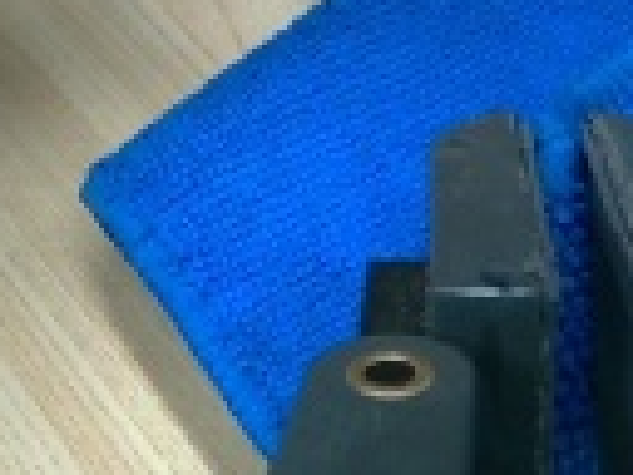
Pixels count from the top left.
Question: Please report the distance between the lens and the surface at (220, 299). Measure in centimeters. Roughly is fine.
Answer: Depth: 15 cm.

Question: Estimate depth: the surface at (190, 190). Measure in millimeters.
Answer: Looks like 167 mm.

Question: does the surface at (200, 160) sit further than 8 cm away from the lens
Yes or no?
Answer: Yes.

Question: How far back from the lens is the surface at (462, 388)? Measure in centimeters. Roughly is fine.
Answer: 7 cm from the camera.

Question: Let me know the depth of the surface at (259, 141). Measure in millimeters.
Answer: The depth is 169 mm.

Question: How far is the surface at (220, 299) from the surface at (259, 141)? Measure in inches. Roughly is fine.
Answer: The distance is about 1 in.

